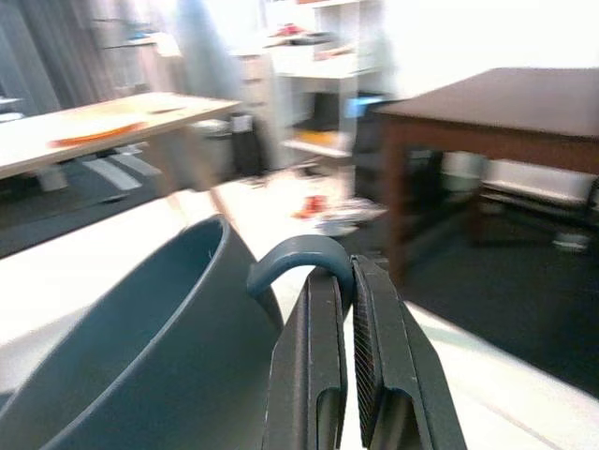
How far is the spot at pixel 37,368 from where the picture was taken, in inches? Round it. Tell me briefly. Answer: The camera sees the spot at pixel 37,368 at a depth of 7 in.
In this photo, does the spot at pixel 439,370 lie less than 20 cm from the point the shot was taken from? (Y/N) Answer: Y
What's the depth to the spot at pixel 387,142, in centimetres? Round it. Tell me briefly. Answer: The z-distance from the camera to the spot at pixel 387,142 is 90 cm.
